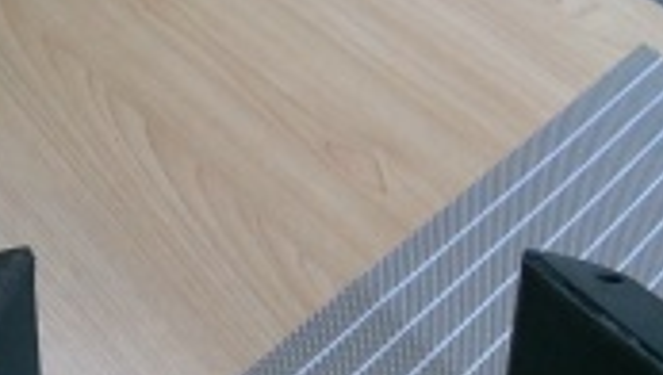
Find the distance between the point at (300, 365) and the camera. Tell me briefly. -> Looks like 27.7 cm.
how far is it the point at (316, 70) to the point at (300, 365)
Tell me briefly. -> About 14.6 cm apart.
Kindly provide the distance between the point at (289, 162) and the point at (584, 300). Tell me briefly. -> Best guess: 25.1 cm.
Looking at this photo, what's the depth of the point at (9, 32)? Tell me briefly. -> Approximately 34.4 cm.
